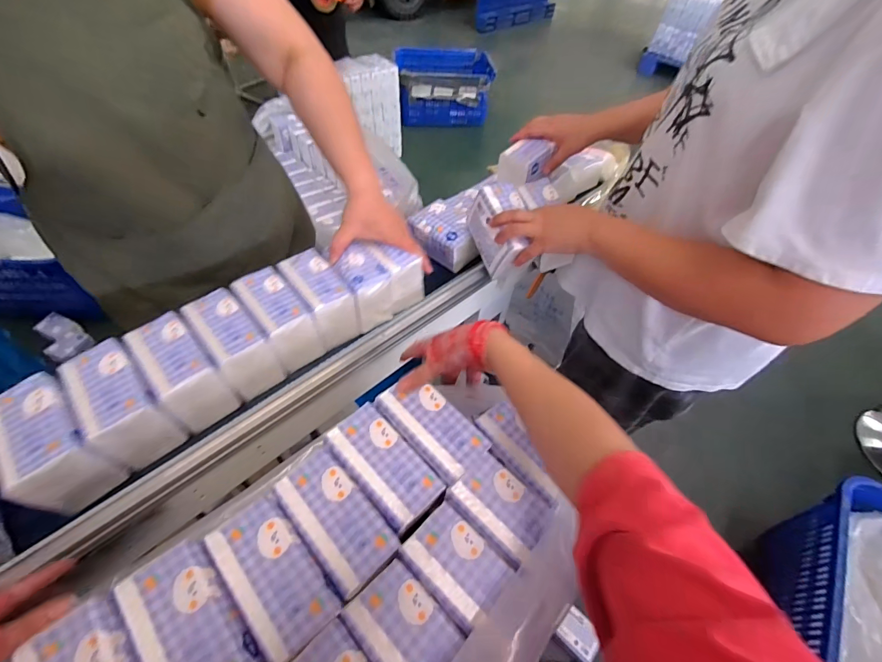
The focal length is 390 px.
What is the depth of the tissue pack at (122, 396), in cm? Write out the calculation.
Edges: (76, 355), (155, 462)
Actual span ≈ 15.4 cm
Span in pixels = √((155 - 76)² + (462 - 355)²) = 133 px
Depth = focal length × actual span / span in pixels = 390 × 15.4 / 133 = 45.2 cm
